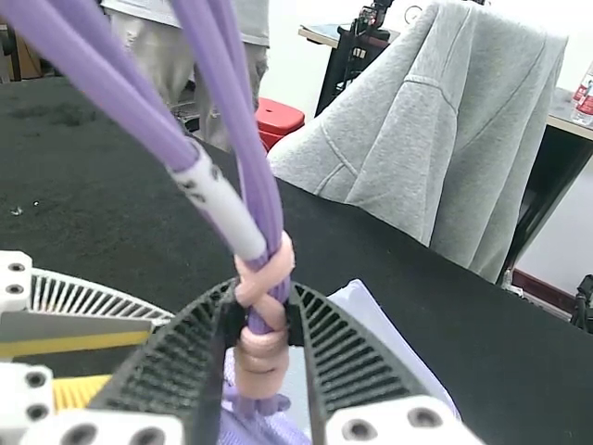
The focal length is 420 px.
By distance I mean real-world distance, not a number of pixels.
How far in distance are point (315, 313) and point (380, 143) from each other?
1.388ft

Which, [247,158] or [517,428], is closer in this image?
[247,158]

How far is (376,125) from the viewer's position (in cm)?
50.6

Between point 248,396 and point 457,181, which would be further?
point 457,181

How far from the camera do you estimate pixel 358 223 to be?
504 mm

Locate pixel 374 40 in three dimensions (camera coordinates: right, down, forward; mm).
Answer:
(222, -582, 1336)

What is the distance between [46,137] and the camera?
19.49 inches

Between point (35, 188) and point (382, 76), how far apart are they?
1.264 ft

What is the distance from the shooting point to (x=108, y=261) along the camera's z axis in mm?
360

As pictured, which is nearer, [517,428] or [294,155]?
[517,428]

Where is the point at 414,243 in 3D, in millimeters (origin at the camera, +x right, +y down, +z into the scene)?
(131, 25, 500)

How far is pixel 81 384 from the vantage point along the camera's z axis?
13.0cm

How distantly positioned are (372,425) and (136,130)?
66 mm

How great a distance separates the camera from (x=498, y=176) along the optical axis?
561 mm

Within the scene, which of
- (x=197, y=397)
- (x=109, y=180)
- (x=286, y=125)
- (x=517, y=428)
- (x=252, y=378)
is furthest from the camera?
(x=286, y=125)

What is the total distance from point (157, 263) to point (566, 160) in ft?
5.60

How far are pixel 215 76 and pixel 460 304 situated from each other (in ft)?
1.33

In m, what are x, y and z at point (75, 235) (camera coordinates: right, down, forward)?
(-0.206, 0.011, 0.376)

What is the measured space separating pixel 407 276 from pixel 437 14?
0.27 m

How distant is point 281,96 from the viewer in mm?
2437

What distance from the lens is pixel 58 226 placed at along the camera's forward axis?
1.246 ft

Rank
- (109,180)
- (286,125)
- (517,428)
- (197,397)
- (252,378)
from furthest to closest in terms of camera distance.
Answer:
(286,125), (109,180), (517,428), (252,378), (197,397)

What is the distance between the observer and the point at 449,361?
0.36 meters
